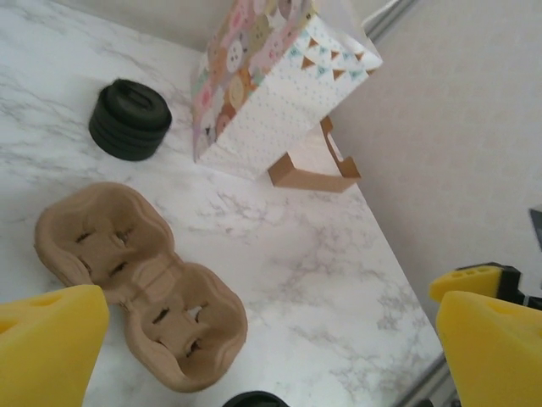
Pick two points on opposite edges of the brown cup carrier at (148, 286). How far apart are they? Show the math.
True size ≈ 21.0 cm
Edge pixels: (63, 200), (228, 366)
Apparent size = √((228 - 63)² + (366 - 200)²) = 234 px
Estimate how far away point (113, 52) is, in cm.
50.8
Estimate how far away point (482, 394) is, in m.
0.076
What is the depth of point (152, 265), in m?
0.310
